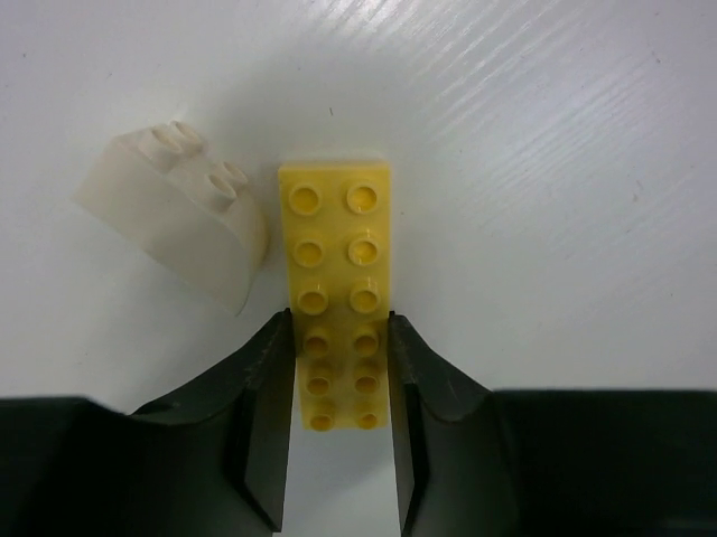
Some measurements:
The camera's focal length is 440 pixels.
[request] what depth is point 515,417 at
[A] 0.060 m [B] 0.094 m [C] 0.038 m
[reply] [C] 0.038 m
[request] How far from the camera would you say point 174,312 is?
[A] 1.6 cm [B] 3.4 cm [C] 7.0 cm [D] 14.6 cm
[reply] [D] 14.6 cm
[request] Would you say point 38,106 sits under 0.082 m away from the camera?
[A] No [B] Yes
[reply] [A] No
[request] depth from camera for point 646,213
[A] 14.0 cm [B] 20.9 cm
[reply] [A] 14.0 cm
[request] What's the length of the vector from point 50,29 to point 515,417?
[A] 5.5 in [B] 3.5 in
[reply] [A] 5.5 in
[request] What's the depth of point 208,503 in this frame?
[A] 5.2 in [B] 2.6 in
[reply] [B] 2.6 in
